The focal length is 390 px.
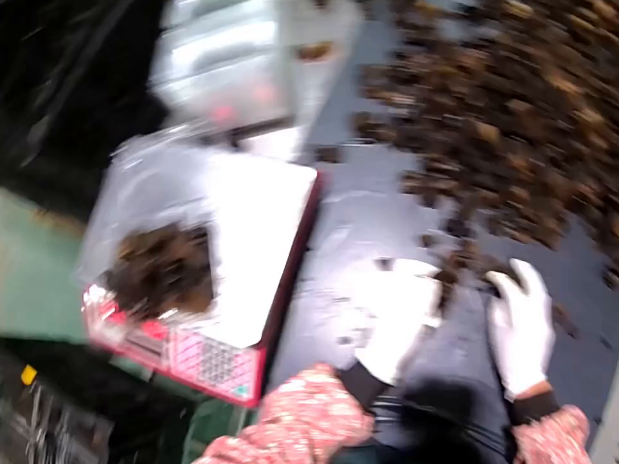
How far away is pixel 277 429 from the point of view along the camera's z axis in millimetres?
352

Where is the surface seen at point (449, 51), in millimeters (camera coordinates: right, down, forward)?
(218, -298, 561)

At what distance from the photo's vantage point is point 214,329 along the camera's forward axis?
452 mm

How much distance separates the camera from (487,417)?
1.409 ft

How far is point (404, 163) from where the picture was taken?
55.7 centimetres

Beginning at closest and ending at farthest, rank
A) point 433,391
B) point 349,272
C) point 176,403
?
point 433,391 < point 349,272 < point 176,403

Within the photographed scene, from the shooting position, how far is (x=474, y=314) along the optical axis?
47.7cm

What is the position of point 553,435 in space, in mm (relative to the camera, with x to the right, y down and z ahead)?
(264, 214, 323)

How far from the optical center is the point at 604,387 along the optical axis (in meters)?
0.413

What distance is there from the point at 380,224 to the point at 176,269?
0.280m

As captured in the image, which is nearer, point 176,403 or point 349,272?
point 349,272

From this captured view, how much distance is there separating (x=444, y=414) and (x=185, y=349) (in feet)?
1.150

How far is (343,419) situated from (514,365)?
0.710 ft

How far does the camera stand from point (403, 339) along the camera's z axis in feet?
1.269

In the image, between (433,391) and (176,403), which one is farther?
(176,403)

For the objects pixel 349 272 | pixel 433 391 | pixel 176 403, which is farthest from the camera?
pixel 176 403

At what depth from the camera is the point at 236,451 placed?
1.095 ft

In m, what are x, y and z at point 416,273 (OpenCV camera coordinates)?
(0.119, 0.045, 0.423)

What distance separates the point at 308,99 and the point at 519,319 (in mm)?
452

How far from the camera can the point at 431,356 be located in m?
0.476

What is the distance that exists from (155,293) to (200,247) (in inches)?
2.93

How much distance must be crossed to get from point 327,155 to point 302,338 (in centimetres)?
26.7
